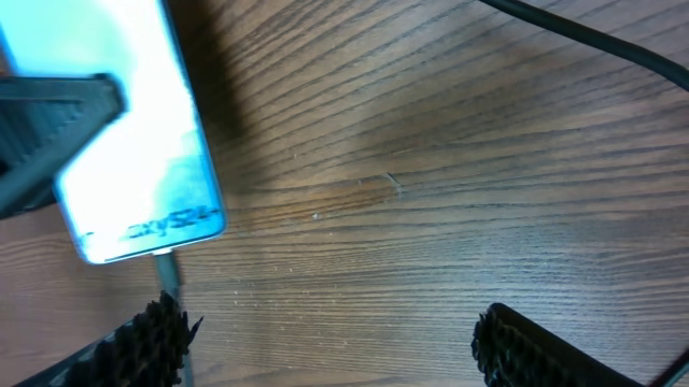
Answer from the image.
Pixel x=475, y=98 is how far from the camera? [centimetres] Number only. 17.0
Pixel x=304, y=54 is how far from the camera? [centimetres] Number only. 19.4
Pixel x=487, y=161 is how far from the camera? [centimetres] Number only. 17.9
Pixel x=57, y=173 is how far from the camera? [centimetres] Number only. 16.1
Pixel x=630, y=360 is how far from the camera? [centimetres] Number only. 18.9
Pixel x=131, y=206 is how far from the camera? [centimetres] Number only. 16.9
